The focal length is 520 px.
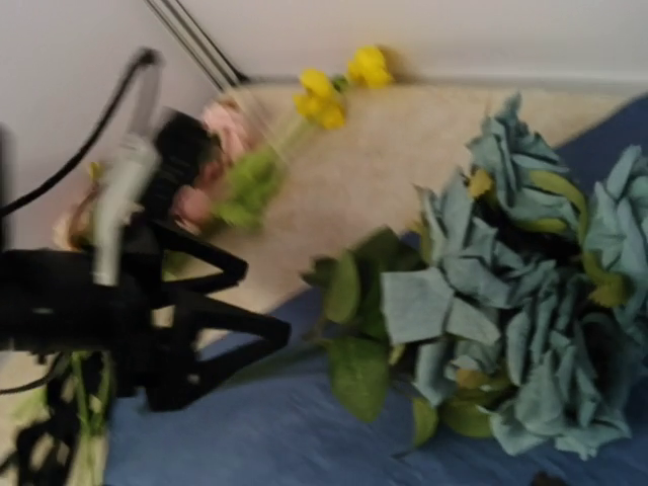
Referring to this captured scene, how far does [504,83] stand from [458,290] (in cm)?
28.9

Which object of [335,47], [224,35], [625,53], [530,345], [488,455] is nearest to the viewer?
[530,345]

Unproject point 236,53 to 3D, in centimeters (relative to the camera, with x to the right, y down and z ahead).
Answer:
(-12.7, -29.2, 76.0)

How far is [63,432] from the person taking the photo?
0.47 m

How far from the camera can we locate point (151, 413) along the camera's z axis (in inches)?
16.67

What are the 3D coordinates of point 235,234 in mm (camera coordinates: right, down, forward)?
(-85, -9, 521)

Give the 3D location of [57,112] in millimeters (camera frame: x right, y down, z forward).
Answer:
(-368, -184, 668)

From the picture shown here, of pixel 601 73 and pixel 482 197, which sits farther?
pixel 601 73

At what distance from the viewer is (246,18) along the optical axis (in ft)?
2.17

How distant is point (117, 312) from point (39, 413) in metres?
0.36

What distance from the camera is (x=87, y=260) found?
268 mm

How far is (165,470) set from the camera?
37.6cm

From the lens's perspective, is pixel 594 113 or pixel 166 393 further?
pixel 594 113

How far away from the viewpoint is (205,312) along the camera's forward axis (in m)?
0.25

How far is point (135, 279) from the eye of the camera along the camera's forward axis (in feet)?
0.86

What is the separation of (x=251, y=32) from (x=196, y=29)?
5.02 inches

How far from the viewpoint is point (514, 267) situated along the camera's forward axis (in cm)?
21.8

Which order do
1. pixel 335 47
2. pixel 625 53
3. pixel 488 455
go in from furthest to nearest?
pixel 335 47 > pixel 625 53 > pixel 488 455

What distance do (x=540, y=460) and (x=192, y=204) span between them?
409 millimetres

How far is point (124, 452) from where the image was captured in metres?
0.41

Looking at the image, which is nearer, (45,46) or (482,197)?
(482,197)

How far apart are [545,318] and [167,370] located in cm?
18.3

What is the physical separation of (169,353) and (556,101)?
354 millimetres
